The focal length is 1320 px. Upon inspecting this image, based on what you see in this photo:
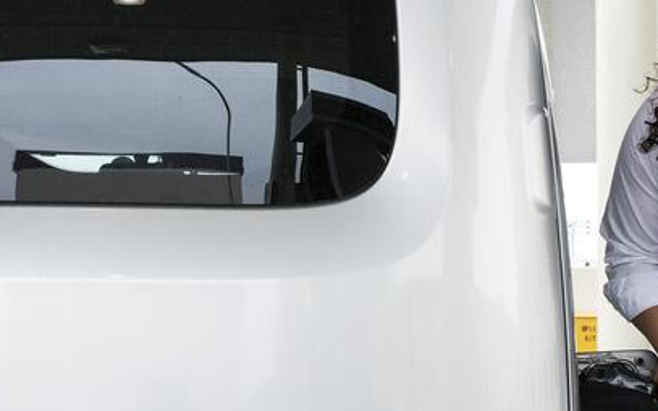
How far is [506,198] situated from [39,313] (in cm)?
54

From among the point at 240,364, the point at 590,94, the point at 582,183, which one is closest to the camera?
the point at 240,364

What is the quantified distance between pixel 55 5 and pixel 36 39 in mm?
52

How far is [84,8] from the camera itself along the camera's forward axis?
5.30 ft

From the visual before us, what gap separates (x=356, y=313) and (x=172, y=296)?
0.20 meters

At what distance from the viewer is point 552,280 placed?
1565 millimetres

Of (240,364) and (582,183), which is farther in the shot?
(582,183)

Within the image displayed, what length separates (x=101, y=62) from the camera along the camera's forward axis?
62.2 inches

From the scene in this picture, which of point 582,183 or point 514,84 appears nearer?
point 514,84

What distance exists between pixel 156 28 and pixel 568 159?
48.8 ft

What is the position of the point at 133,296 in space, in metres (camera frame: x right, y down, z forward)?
(-0.21, 0.10, 1.48)

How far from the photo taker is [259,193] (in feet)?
5.09

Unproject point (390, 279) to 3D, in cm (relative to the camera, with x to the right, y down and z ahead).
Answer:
(7, 8, 150)

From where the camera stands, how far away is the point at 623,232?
253 centimetres

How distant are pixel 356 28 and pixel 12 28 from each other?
40 centimetres

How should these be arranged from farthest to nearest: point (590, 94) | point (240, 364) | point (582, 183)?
1. point (582, 183)
2. point (590, 94)
3. point (240, 364)

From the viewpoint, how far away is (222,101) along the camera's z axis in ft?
5.15

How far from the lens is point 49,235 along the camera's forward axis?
152 cm

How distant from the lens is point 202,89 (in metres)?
1.57

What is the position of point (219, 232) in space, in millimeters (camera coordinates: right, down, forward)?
(-123, 31, 1520)

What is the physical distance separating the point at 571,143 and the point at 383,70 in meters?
14.8

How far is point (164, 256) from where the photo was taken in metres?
1.50
